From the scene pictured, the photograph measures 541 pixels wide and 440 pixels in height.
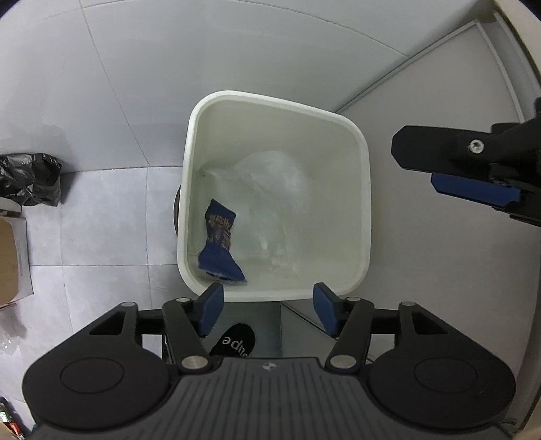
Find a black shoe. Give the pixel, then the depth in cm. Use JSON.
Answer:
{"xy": [233, 345], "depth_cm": 64.4}

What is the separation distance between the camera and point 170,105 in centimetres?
31.9

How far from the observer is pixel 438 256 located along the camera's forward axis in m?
0.21

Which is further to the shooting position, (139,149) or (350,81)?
(139,149)

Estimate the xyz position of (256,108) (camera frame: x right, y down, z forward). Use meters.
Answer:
(-0.014, -0.141, 0.266)

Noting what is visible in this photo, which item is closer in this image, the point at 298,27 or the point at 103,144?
the point at 298,27

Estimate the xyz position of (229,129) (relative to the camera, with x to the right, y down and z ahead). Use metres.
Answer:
(-0.051, -0.130, 0.302)

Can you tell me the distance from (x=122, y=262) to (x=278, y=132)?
54.5 cm

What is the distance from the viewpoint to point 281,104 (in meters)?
0.26

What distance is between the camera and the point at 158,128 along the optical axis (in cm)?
38.6

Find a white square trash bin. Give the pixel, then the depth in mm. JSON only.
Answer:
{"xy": [365, 190], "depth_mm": 291}

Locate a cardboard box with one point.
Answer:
(14, 261)

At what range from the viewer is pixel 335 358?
0.197ft

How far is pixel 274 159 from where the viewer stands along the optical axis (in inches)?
15.58

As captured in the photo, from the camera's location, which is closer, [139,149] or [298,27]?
[298,27]

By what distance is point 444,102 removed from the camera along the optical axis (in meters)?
0.18

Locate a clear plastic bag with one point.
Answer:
(271,183)

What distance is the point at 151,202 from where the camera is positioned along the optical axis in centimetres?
62.3

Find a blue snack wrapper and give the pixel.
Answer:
(220, 250)

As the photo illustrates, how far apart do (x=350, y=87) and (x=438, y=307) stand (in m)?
0.30

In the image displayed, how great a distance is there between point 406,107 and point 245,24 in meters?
0.20

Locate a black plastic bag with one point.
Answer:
(30, 183)

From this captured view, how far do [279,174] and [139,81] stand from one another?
269mm
